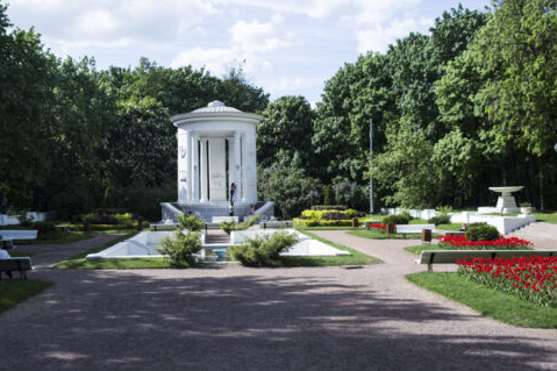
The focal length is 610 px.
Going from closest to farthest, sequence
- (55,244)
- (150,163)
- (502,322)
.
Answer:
(502,322) < (55,244) < (150,163)

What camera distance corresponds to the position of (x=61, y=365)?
22.5 feet

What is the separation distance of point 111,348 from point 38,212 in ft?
119

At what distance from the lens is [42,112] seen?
3464 cm

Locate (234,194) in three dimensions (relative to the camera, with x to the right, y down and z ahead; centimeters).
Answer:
(-301, 63, 4095)

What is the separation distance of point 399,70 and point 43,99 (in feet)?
85.6

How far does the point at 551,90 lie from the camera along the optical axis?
3215 cm

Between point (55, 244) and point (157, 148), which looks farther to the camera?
point (157, 148)

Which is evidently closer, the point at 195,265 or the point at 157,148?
the point at 195,265

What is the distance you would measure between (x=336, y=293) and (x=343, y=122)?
3889 centimetres

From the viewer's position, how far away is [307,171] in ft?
169

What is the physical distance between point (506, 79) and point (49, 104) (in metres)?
26.8

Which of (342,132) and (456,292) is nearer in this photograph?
(456,292)

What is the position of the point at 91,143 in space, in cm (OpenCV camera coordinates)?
(-1313, -294, 4172)

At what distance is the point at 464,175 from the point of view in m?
41.1

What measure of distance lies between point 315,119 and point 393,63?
862 cm

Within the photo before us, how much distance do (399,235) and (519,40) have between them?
1353 centimetres

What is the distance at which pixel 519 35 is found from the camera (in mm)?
32968

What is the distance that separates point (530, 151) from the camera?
38394 mm

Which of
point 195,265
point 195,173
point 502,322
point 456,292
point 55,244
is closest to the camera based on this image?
point 502,322

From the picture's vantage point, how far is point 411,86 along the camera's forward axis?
147ft

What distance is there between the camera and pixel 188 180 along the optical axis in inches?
1625

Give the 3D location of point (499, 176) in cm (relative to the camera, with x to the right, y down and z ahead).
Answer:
(1649, -70, 4721)
